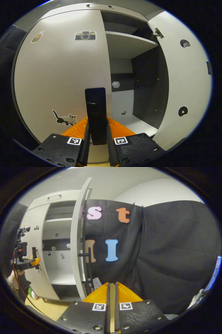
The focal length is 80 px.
Question: Need to know the nearer one: point (142, 68) or point (106, 128).
a. point (142, 68)
b. point (106, 128)
Answer: b

Question: Give the depth of the pale shelf seen at (129, 43) relative to the camera.
a. 26.5 centimeters
b. 12.4 centimeters
Answer: a

Question: The cat seen at (65, 118) or point (142, 70): which one is farther away from the camera?
a. the cat seen at (65, 118)
b. point (142, 70)
Answer: b

